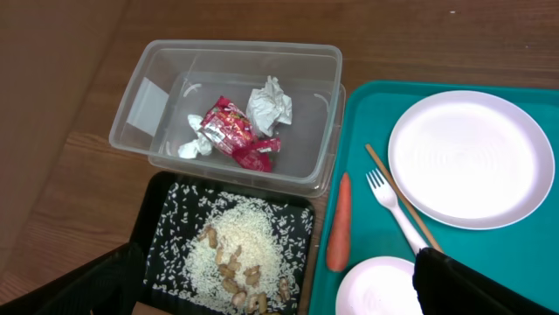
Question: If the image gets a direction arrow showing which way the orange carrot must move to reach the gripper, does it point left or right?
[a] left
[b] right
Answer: a

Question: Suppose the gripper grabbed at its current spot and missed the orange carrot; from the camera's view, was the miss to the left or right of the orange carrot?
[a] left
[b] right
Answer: a

